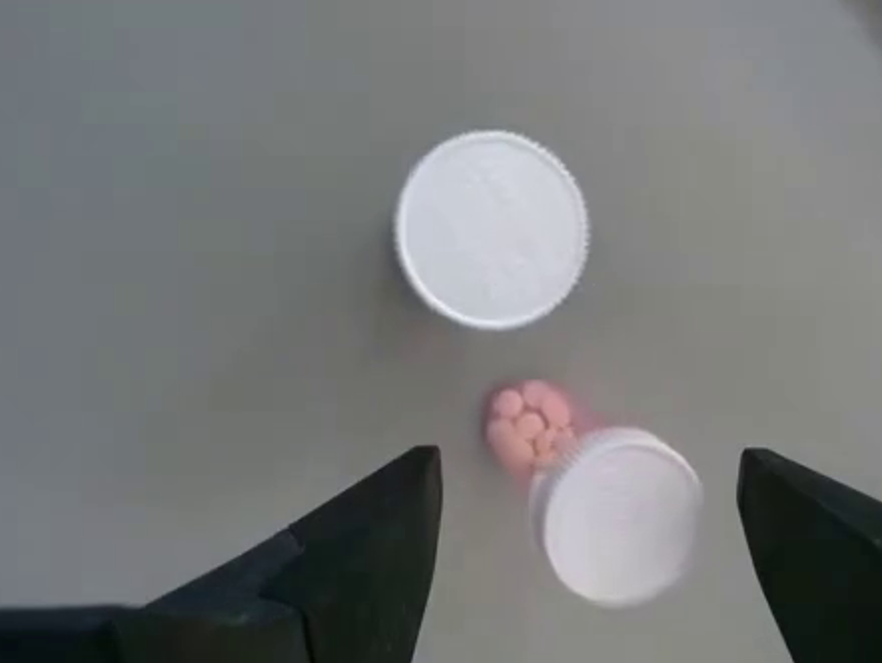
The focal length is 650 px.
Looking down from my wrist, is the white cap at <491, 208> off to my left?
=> yes
